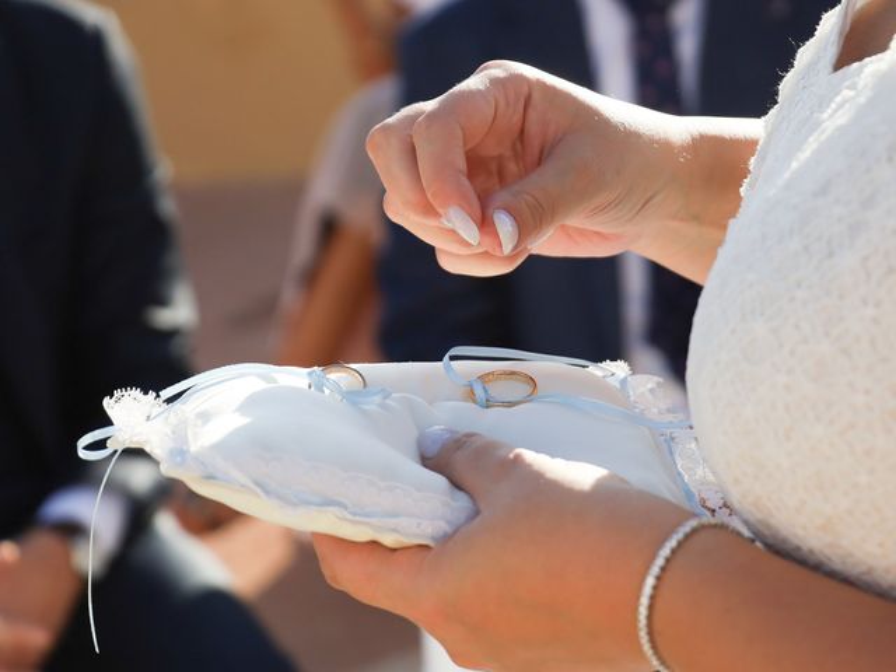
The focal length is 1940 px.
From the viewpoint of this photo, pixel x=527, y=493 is 25 in away.
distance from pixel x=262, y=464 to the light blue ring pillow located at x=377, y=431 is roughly 2 in
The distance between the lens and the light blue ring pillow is 26 in.
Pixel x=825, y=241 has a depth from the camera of 24 in.
